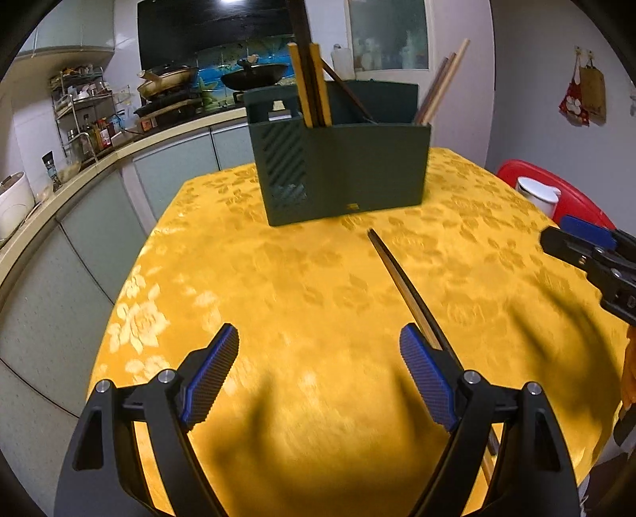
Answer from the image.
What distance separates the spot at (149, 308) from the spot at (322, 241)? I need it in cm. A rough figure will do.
20 cm.
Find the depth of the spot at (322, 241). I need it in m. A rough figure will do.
0.27 m.
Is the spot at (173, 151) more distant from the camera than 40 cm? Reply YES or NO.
YES.
